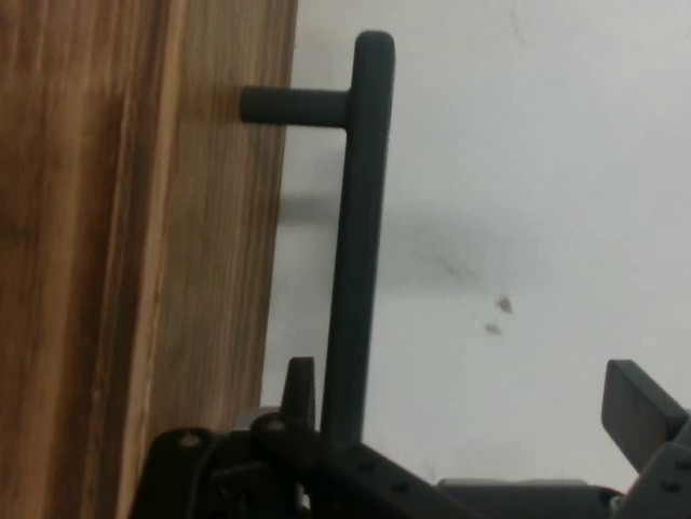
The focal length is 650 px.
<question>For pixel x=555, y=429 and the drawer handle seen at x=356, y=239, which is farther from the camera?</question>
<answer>pixel x=555, y=429</answer>
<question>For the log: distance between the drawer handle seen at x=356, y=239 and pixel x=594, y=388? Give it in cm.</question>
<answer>around 13.5 centimeters</answer>
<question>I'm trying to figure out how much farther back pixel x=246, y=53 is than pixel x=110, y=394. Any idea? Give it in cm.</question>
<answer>around 6.9 centimeters</answer>
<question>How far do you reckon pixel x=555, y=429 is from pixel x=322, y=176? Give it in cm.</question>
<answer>around 15.5 centimeters</answer>
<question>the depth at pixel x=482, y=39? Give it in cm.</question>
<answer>around 30.3 centimeters</answer>
